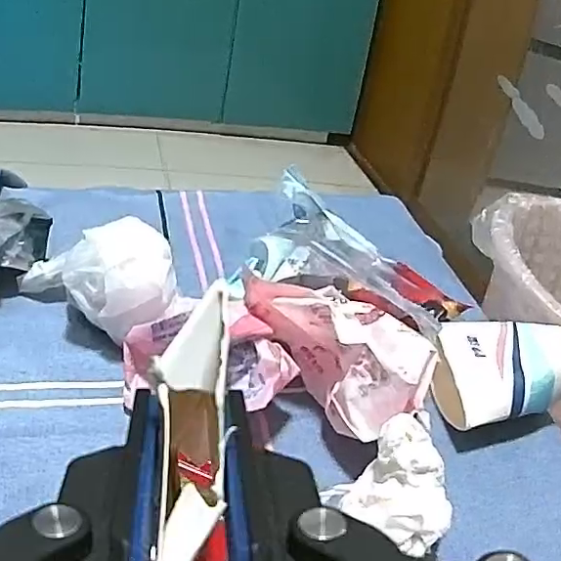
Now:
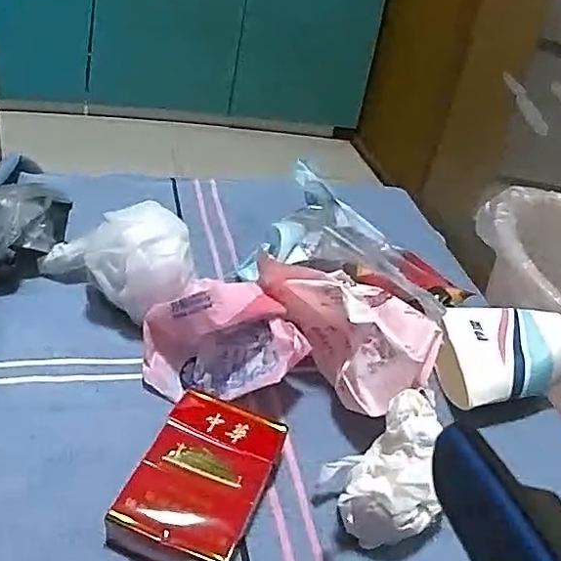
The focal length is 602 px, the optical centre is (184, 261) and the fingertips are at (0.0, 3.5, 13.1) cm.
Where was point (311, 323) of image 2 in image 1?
[299, 342]
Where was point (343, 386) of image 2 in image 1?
[333, 408]
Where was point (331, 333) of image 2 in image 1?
[320, 353]
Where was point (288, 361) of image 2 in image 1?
[275, 384]
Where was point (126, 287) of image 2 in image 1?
[105, 308]
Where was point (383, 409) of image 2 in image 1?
[375, 434]
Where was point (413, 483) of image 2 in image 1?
[406, 513]
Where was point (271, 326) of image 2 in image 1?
[256, 348]
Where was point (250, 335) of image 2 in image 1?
[235, 357]
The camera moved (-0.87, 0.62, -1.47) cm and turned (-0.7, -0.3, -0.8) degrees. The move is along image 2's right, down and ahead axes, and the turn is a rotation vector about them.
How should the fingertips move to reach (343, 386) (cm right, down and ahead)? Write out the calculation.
In image 1: (333, 408)
Lens distortion: too large to triangulate
Estimated depth ≈ 30.7 cm
Right of the camera ≈ 8.5 cm
Down from the camera ≈ 6.6 cm
Offset = (right, down, depth) - fingertips = (8.5, 6.6, 30.7) - (0.0, 3.5, 13.1) = (8.5, 3.1, 17.6) cm
Is that point where the fingertips would close? no
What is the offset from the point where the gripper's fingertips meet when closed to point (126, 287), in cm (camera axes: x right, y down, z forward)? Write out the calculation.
In image 1: (105, 308)
Lens distortion: small
With the camera's turn undone = (105, 308) rotated by (0.7, 0.3, 0.8) degrees = (108, 299)
Disparity in x = 108 - 126 = -18 px
Pixels from centre = 108 - 184 = -76 px
Depth = (focal length × move right - pixels from centre × move ahead) / disparity = (602 × (-0.87) - (-76) × (-1.47)) / (-18) = (-523.74 - 111.72) / (-18) = -635.46 / (-18) = 35.3 cm
Right of the camera = (x - centre x) × depth / focal length = (126 - 184) × 35.3 / 602 = -3.4 cm
Down from the camera = (y - centre y) × depth / focal length = (287 - 261) × 35.3 / 602 = 1.5 cm
Offset = (right, down, depth) - fingertips = (-3.4, 1.5, 35.3) - (0.0, 3.5, 13.1) = (-3.4, -2.0, 22.2) cm
Is that point where the fingertips would close? no
